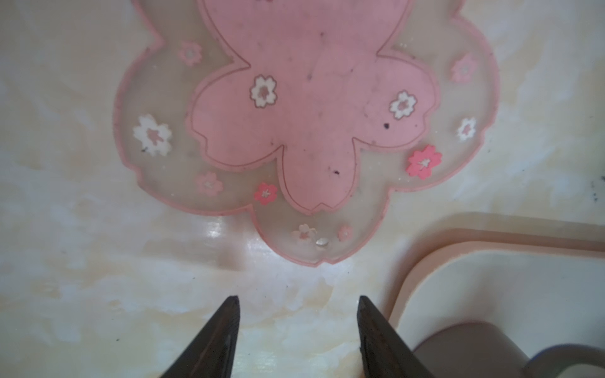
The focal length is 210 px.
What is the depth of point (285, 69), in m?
0.081
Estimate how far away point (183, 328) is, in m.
0.118
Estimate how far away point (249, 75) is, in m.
0.080
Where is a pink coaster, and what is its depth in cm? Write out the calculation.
Location: (332, 103)
Endpoints: (115, 132), (482, 132)
Size in the image = 482 - 115 = 367 px
True size ≈ 15.7 cm
Distance = focal length * true size / size in the image = 210 * 15.7 / 367 = 9.0 cm
